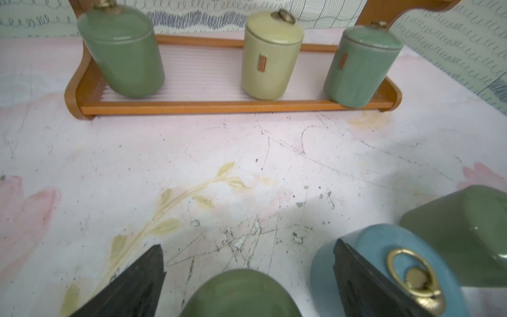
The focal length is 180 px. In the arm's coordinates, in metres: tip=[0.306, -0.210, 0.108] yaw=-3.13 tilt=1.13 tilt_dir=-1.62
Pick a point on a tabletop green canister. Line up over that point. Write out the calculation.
Tabletop green canister: pixel (236, 293)
Spot straight below the gripper: (246, 261)
Offset right in the image ≈ -0.006 m
Offset up in the image ≈ -0.015 m
Image right, in the arm's axes = (cos(yaw), sin(yaw)) = (cos(-3.13), sin(-3.13)) = (-1.000, -0.012)
Image up, in the arm's axes = (-sin(yaw), cos(yaw)) = (0.012, -1.000)
Move = offset right × image right + offset up × image up = -0.006 × (-1.000, -0.012) + (-0.015) × (0.012, -1.000) = (0.006, 0.015) m
New position = tip + move = (0.306, -0.210) + (0.006, 0.015) = (0.312, -0.195) m
Distance to move = √(0.006² + 0.015²) = 0.016 m
Already lined up (within 0.02 m)? 0.016 < 0.02, so yes
